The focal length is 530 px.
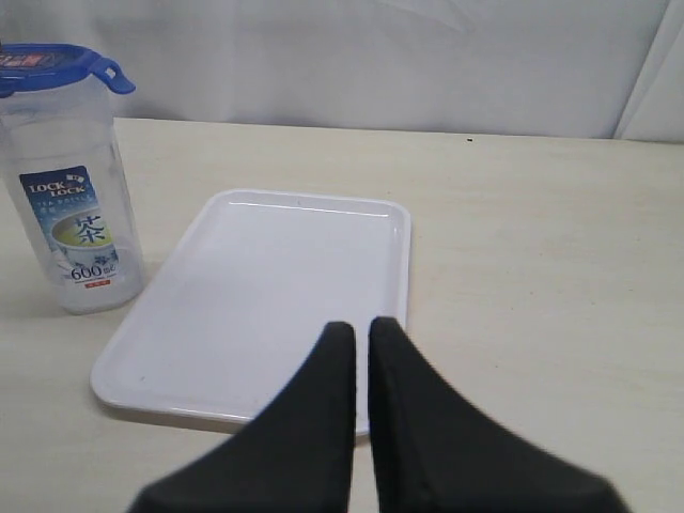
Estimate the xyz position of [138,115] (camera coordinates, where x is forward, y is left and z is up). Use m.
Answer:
(0.733, 0.279, 0.165)

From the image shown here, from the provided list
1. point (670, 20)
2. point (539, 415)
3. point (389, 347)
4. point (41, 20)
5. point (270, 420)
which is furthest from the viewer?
point (41, 20)

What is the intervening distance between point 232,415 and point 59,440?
99 millimetres

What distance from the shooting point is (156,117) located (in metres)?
0.728

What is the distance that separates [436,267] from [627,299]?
0.478 feet

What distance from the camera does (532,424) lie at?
314 millimetres

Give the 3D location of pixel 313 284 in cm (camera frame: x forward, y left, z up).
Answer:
(42.3, 2.2, -4.0)

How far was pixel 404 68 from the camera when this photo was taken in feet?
2.126

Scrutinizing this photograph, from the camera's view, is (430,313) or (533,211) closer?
(430,313)

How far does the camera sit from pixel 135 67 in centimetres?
69.2

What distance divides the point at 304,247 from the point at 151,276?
0.423 ft

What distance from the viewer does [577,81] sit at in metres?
0.629

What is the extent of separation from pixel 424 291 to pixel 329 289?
0.075 metres

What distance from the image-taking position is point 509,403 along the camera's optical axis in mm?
327

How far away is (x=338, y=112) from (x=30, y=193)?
16.95 inches

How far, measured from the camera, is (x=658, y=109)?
2.073ft

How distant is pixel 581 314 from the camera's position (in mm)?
393

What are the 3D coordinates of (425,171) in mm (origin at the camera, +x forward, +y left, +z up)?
(596, -96, 72)

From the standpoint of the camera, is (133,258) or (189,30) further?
(189,30)

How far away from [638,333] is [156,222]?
0.414m

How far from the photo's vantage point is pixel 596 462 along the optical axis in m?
0.294

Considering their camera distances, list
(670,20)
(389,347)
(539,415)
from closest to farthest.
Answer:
(389,347), (539,415), (670,20)

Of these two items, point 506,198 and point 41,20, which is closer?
point 506,198
